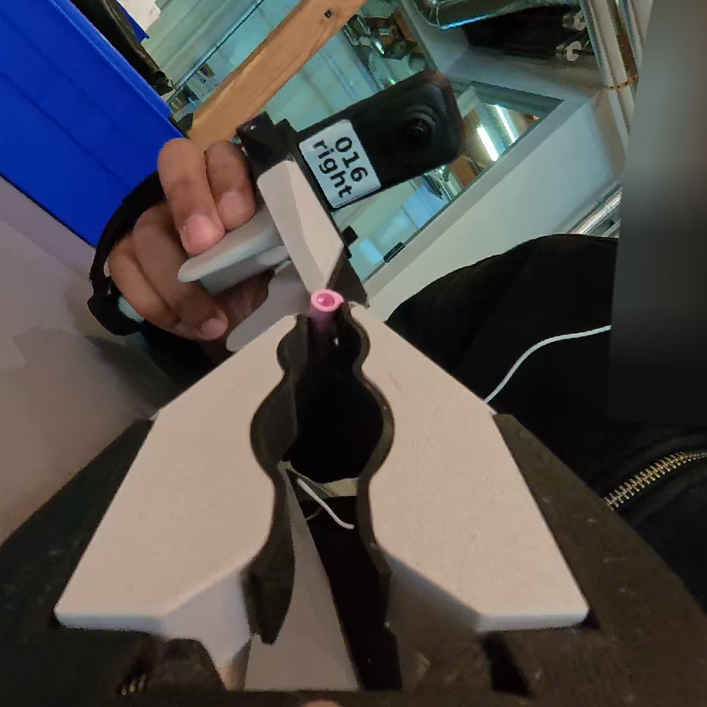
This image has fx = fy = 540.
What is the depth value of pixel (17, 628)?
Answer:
approx. 2.4 in
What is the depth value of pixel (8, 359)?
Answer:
approx. 8.3 in
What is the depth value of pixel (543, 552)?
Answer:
approx. 2.9 in
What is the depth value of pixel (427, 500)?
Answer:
approx. 3.1 in
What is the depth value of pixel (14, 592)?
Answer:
approx. 2.5 in
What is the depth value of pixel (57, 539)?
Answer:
approx. 2.8 in
